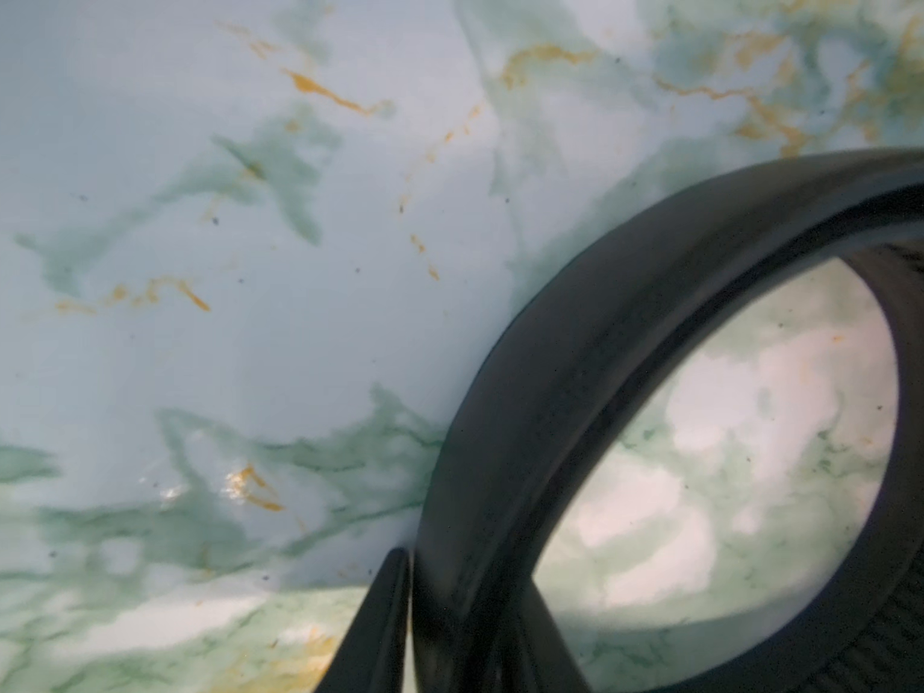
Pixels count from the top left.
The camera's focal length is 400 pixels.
<question>The coiled belt closer than 6.4 cm to the fingertips? Reply YES or NO.</question>
<answer>NO</answer>
